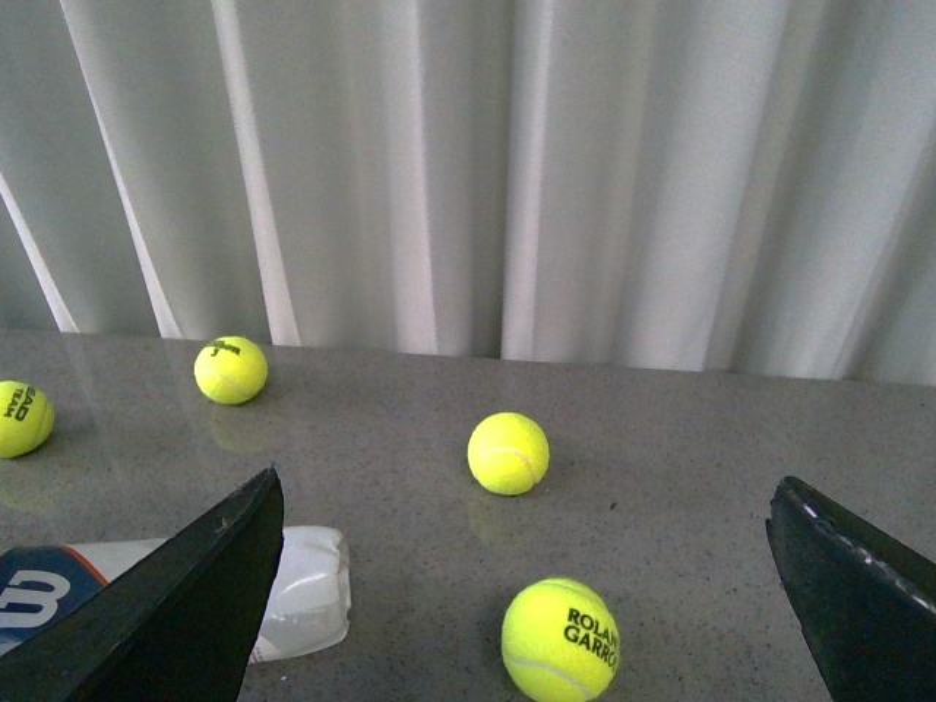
To reach the horizontal middle of the picture, the yellow ball at pixel (231, 369) must slide right.
The side of the image the yellow ball at pixel (231, 369) must move toward to reach the tennis ball at pixel (560, 644) is the right.
the depth move for the yellow ball at pixel (231, 369) to reach the tennis ball at pixel (560, 644), relative to the camera, is closer
